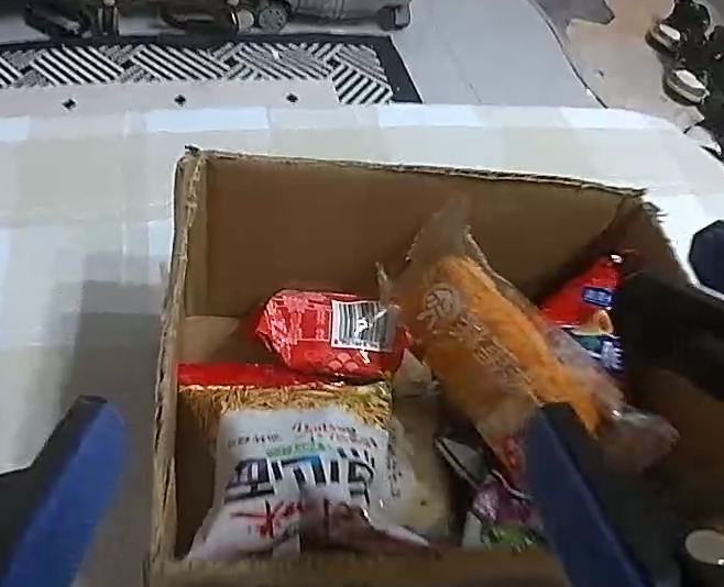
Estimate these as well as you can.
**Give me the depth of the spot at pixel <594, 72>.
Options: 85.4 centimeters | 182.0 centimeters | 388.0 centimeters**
182.0 centimeters

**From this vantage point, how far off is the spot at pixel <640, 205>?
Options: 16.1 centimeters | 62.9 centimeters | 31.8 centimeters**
31.8 centimeters

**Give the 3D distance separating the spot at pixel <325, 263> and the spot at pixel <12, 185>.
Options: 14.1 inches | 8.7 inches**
8.7 inches

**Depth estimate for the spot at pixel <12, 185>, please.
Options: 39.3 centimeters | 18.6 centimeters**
39.3 centimeters

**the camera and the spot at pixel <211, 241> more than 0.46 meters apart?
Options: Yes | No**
No

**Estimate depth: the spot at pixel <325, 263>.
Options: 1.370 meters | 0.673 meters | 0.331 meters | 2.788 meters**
0.331 meters

